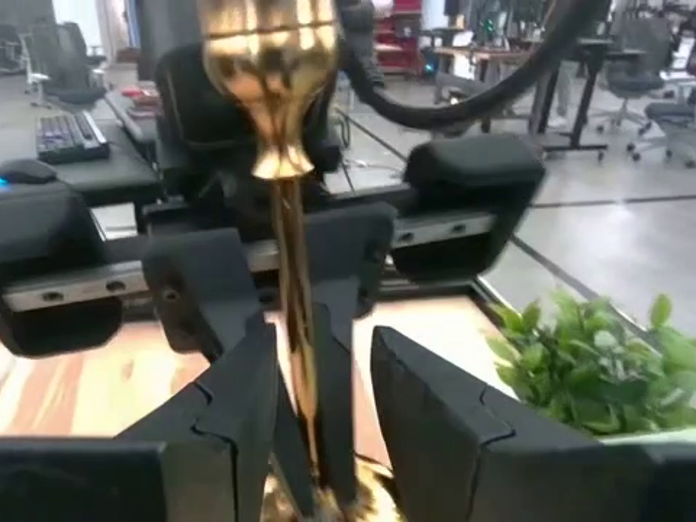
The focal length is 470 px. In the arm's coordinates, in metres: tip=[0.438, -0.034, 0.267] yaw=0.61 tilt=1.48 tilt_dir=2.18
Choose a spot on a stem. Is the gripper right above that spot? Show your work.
Stem: pixel (293, 334)
Spot straight below the gripper: (326, 343)
Gap right in the image ~ -0.008 m
Gap up in the image ~ 0.010 m
Image right, in the arm's axes = (cos(yaw), sin(yaw)) = (cos(0.61), sin(0.61)) = (0.820, 0.573)
Image up, in the arm's axes = (-sin(yaw), cos(yaw)) = (-0.573, 0.820)
Move = gap right * image right + gap up * image up = -0.008 * (0.820, 0.573) + 0.010 * (-0.573, 0.820) = (-0.012, 0.004) m
New position = tip + move = (0.438, -0.034) + (-0.012, 0.004) = (0.426, -0.030) m
Length of the move = sqrt((-0.012)**2 + 0.004**2) = 0.013 m
Lined up (within 0.02 m)? 0.013 < 0.02, so yes
